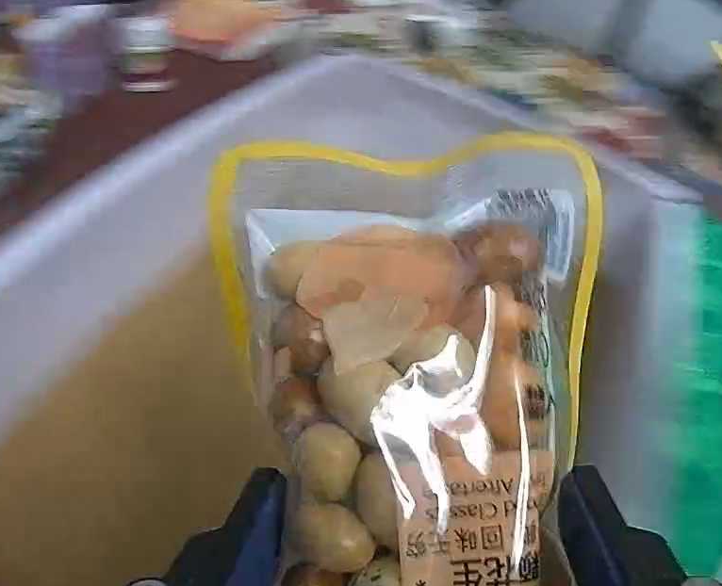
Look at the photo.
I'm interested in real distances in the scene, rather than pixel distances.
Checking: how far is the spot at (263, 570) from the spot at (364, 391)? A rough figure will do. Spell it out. four centimetres
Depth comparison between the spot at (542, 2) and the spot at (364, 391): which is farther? the spot at (542, 2)
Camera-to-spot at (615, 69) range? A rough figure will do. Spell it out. one hundred sixteen centimetres
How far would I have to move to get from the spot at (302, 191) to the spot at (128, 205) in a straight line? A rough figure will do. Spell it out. twenty-three centimetres
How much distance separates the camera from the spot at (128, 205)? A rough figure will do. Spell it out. thirty-two centimetres
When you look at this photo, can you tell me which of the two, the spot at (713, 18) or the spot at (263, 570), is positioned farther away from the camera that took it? the spot at (713, 18)
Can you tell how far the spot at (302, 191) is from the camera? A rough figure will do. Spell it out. thirteen centimetres
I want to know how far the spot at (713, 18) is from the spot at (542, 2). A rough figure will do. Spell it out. forty centimetres
